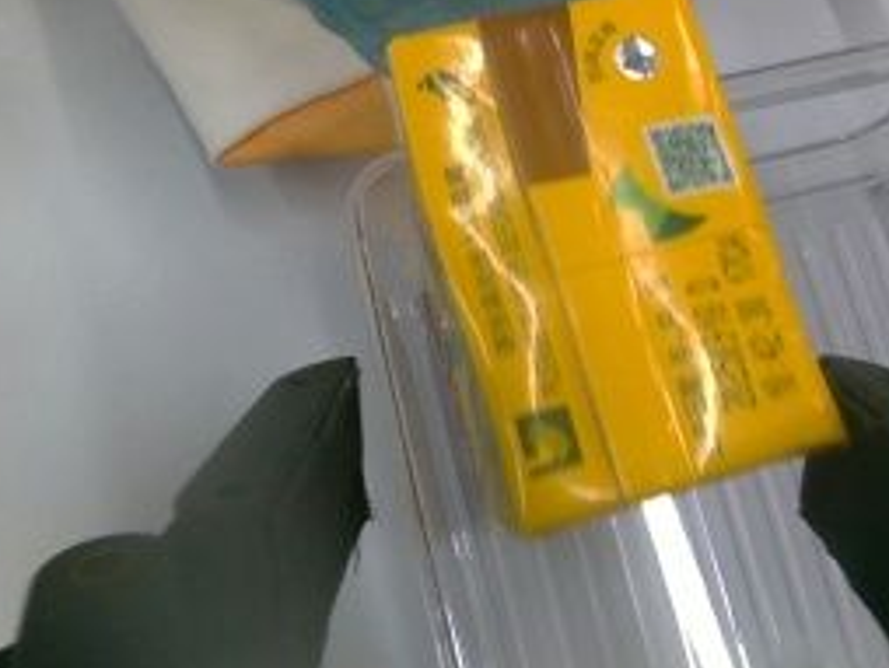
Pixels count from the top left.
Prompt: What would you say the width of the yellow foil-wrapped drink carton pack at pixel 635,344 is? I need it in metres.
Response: Looks like 0.047 metres.

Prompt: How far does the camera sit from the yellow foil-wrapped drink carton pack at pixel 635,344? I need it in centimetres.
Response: Estimated at 10.4 centimetres.

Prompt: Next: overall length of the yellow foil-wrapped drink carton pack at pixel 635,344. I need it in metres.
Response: Approximately 0.071 metres.

